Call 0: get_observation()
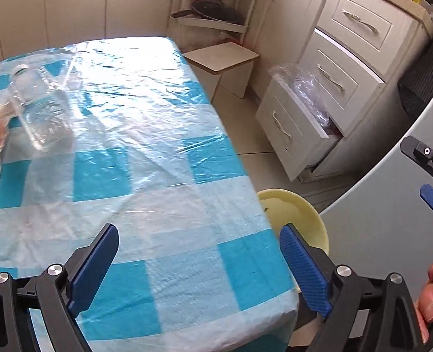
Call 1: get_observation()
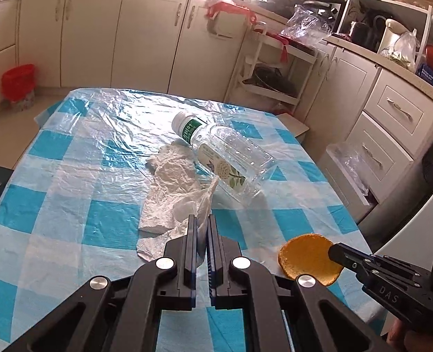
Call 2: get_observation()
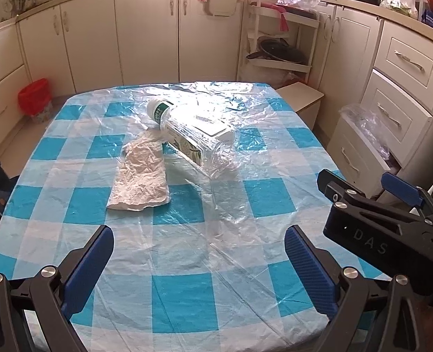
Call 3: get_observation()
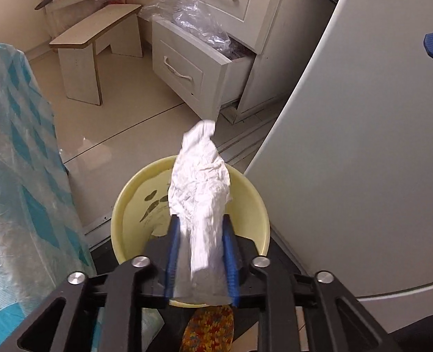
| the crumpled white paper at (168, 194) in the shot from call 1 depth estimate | 235 mm |
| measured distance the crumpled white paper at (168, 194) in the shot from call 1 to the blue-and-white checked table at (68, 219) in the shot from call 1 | 114 mm |
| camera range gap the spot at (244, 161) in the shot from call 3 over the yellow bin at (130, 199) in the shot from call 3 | 360 mm |
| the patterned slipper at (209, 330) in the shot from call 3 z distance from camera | 356 mm |
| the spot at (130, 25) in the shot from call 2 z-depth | 913 mm |
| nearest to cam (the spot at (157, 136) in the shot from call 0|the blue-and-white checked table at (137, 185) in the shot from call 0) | the blue-and-white checked table at (137, 185) in the shot from call 0 |
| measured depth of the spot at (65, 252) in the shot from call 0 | 123 mm |
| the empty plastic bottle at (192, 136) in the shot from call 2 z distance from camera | 246 mm |
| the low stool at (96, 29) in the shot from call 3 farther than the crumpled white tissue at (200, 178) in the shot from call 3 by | 349 mm |
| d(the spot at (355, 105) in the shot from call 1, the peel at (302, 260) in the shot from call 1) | 867 mm |
